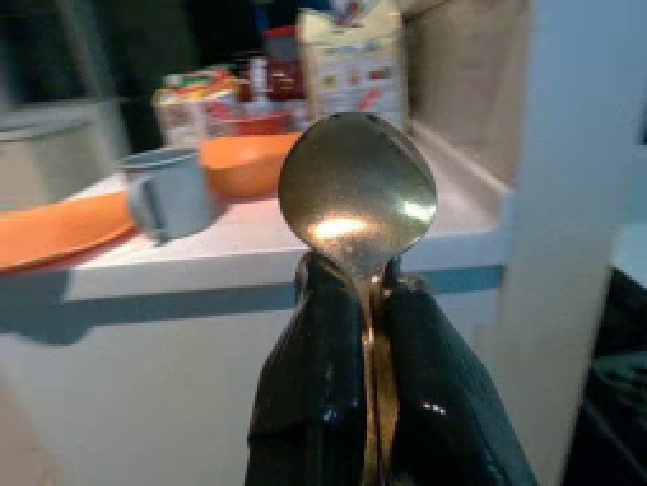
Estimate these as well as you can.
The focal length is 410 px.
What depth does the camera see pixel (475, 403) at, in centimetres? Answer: 6.1
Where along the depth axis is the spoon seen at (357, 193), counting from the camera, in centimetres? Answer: 10.9
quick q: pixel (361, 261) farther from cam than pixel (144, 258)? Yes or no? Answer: no
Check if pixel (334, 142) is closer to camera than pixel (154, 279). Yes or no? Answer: yes
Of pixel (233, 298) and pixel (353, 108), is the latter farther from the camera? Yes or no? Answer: yes
